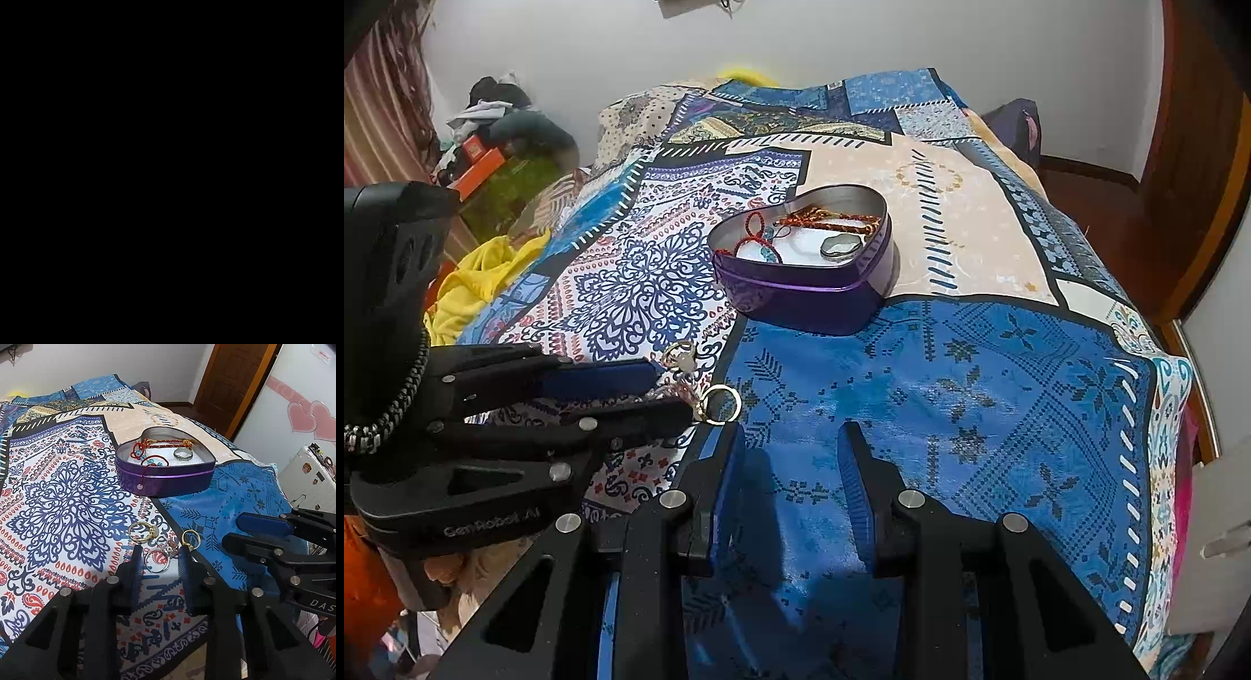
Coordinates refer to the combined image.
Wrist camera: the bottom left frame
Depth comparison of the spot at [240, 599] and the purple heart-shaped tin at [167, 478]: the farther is the purple heart-shaped tin at [167, 478].
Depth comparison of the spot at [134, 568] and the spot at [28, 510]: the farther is the spot at [28, 510].
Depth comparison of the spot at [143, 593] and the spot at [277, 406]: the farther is the spot at [277, 406].
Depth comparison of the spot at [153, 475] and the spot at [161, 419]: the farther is the spot at [161, 419].
